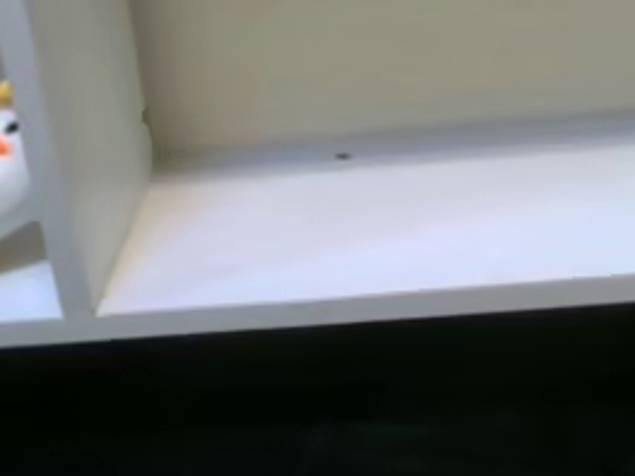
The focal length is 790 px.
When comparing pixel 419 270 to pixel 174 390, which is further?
pixel 174 390

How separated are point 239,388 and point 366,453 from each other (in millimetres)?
79

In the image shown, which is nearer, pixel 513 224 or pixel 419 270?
pixel 419 270

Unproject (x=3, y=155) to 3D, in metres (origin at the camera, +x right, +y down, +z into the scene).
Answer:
(-0.134, -0.035, 0.329)

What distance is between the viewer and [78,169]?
309 millimetres

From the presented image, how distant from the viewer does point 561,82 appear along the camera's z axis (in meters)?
0.482

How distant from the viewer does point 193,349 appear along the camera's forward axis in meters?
0.425

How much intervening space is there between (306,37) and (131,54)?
10.1cm

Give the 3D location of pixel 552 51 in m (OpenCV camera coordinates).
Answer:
(0.135, -0.108, 0.474)

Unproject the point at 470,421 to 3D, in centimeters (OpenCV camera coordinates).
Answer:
(7.0, 8.6, 36.8)

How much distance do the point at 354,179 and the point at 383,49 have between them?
9.0 cm

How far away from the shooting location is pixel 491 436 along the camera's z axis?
359mm

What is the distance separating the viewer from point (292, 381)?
401 millimetres

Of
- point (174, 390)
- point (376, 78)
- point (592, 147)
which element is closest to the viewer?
point (174, 390)

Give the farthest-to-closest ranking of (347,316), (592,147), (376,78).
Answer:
(376,78) > (592,147) > (347,316)

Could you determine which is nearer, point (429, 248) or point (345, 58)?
point (429, 248)

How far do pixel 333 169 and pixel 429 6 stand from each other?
11.0 cm

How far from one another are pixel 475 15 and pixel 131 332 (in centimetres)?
27.7

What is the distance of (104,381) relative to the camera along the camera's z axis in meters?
0.409

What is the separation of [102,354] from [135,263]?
0.101 m

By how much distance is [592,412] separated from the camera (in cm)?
36.9

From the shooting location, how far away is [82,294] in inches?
12.09

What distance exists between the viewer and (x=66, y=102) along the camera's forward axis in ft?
1.001
